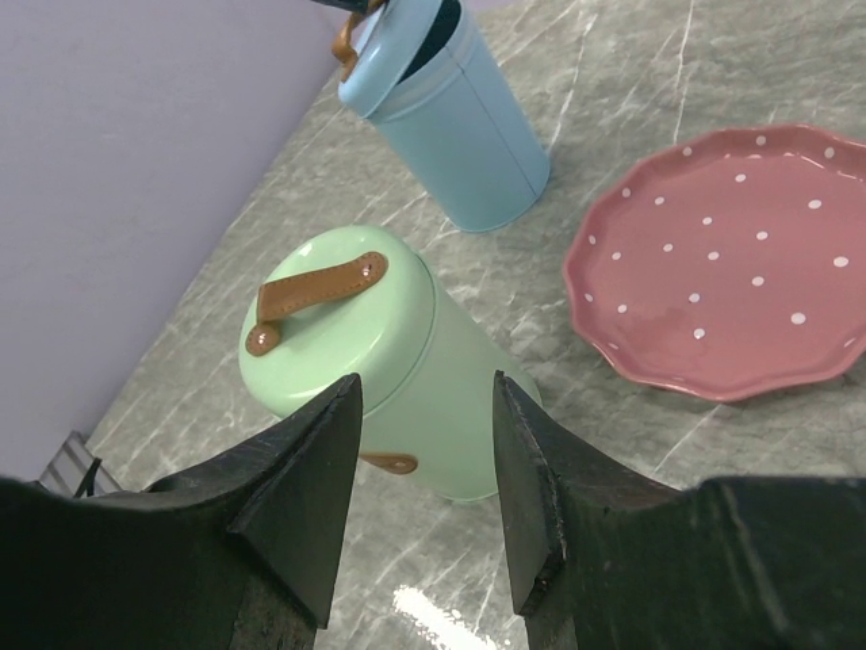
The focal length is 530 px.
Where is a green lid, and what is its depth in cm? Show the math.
Pixel: (371, 335)
Edges: (262, 402), (412, 252)
Size in pixels = sqrt((412 - 262)**2 + (402 - 252)**2) = 212 px
True size ~ 10.0 cm
Depth = focal length * true size / size in pixels = 530 * 10.0 / 212 = 25.0 cm
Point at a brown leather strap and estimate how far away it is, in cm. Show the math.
Pixel: (398, 463)
Edges: (371, 464), (417, 464)
Size in pixels = 417 - 371 = 46 px
True size ~ 2.5 cm
Depth = focal length * true size / size in pixels = 530 * 2.5 / 46 = 28.8 cm
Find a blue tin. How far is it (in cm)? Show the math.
Pixel: (449, 114)
Edges: (402, 156), (498, 67)
Size in pixels = sqrt((498 - 402)**2 + (156 - 67)**2) = 131 px
True size ~ 9.5 cm
Depth = focal length * true size / size in pixels = 530 * 9.5 / 131 = 38.4 cm
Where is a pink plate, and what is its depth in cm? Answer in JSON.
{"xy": [713, 271], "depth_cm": 33.0}
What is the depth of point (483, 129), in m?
0.393
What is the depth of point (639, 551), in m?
0.045
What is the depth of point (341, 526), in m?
0.124
